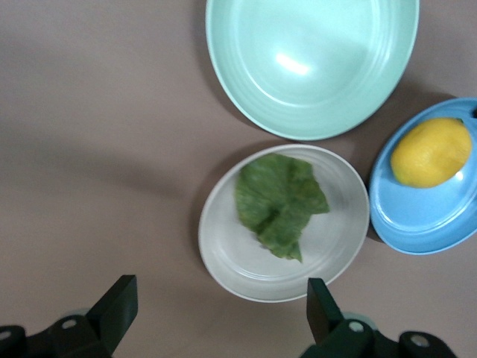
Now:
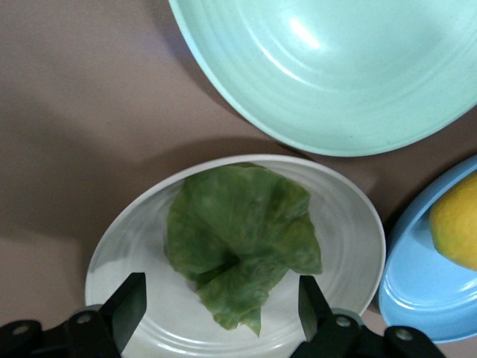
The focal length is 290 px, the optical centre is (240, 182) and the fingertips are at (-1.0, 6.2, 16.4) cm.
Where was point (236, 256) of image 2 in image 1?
[276, 209]
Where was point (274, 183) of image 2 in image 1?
[289, 161]
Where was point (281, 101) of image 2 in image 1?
[282, 117]
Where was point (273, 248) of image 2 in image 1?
[296, 198]
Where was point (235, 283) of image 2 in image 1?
[279, 225]
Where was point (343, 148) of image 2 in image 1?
[323, 134]
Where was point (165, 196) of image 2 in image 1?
[230, 181]
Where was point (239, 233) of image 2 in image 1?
[275, 192]
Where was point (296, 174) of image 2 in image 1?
[300, 154]
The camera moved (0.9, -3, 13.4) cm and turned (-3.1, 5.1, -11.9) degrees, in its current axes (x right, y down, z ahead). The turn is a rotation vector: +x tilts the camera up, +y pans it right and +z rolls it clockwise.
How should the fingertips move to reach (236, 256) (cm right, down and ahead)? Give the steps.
Same point in image 1: (276, 209)
Lens distortion: small
Corrected for the turn = (276, 209) rotated by (3.1, -5.1, 11.9) degrees = (245, 197)
Disparity in y = 197 − 256 = -59 px
Pixels from centre = 197 − 182 = 15 px
Depth = (focal length × move down − pixels from centre × move ahead) ÷ disparity = (290 × (-3) − 15 × 13.4) ÷ (-59) = (-870 − 201) ÷ (-59) = -1071 ÷ (-59) = 18.2 cm
Right of the camera = (x − centre x) × depth ÷ focal length = (236 − 240) × 18.2 ÷ 290 = -0.3 cm
Down from the camera = (y − centre y) × depth ÷ focal length = (256 − 182) × 18.2 ÷ 290 = 4.6 cm
Offset = (right, down, depth) − fingertips = (-0.3, 4.6, 18.2) − (-1.0, 6.2, 16.4) = (0.7, -1.6, 1.8) cm
Is that point where the fingertips would close? no
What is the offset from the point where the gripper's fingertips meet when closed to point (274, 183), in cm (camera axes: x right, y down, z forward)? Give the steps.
Same point in image 1: (289, 161)
Lens distortion: small
Corrected for the turn = (289, 161) rotated by (3.1, -5.1, 11.9) degrees = (268, 153)
Disparity in y = 153 − 183 = -30 px
Pixels from centre = 153 − 182 = -29 px
Depth = (focal length × move down − pixels from centre × move ahead) ÷ disparity = (290 × (-3) − (-29) × 13.4) ÷ (-30) = (-870 − (-388.6)) ÷ (-30) = -481.4 ÷ (-30) = 16.0 cm
Right of the camera = (x − centre x) × depth ÷ focal length = (274 − 240) × 16.0 ÷ 290 = 1.9 cm
Down from the camera = (y − centre y) × depth ÷ focal length = (183 − 182) × 16.0 ÷ 290 = 0.1 cm
Offset = (right, down, depth) − fingertips = (1.9, 0.1, 16.0) − (-1.0, 6.2, 16.4) = (2.9, -6.1, -0.4) cm
Is that point where the fingertips would close? no
